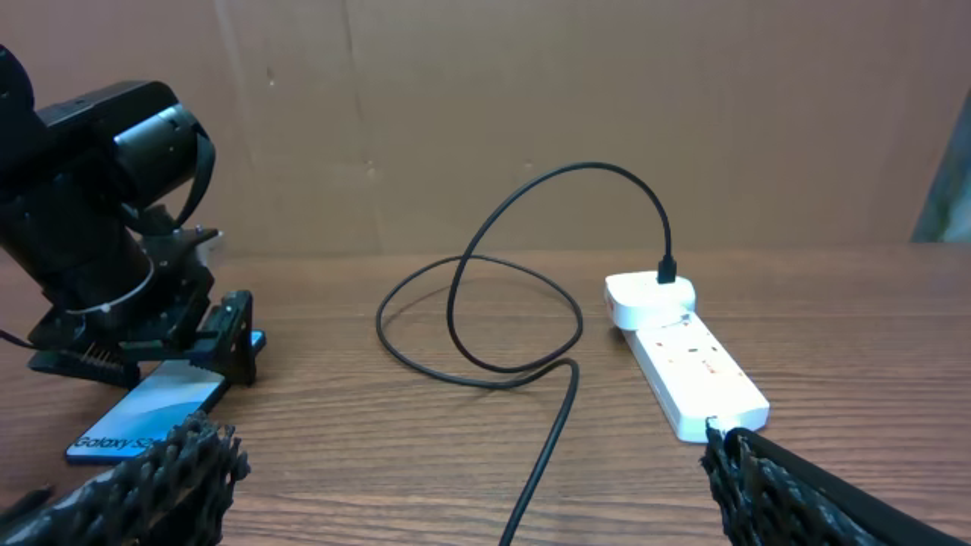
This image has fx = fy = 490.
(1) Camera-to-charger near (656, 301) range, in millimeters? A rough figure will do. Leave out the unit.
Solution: 401
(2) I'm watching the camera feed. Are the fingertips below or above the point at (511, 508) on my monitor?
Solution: above
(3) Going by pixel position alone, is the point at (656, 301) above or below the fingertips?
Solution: above
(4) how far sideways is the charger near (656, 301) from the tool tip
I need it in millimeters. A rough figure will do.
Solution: 141 right
